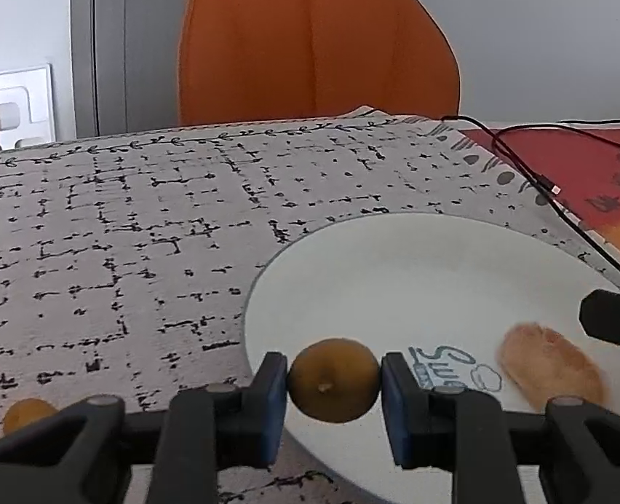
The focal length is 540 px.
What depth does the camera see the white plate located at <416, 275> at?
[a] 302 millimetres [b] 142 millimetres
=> [a] 302 millimetres
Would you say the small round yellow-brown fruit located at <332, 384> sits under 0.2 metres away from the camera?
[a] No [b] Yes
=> [b] Yes
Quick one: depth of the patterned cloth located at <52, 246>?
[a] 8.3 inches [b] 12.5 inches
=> [b] 12.5 inches
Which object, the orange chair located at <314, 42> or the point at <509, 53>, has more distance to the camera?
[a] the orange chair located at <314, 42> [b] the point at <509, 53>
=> [b] the point at <509, 53>
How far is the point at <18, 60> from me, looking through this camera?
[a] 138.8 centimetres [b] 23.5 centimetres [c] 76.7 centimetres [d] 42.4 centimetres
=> [a] 138.8 centimetres
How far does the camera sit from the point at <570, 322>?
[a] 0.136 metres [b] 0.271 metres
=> [b] 0.271 metres
